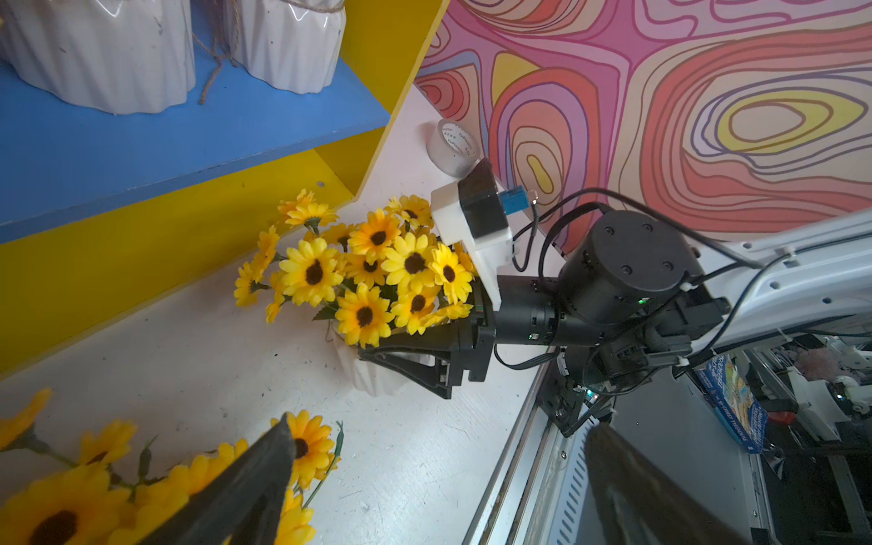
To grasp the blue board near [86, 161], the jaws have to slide left.
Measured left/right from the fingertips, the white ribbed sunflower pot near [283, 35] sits 11.9 centimeters left.
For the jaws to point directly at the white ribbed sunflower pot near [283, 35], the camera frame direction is up.
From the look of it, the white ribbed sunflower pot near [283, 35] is 23.4 centimeters from the camera.
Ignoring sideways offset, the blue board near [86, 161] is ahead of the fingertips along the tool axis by 11.5 centimeters.
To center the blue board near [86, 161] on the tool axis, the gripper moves 19.7 centimeters left and 6.1 centimeters up.
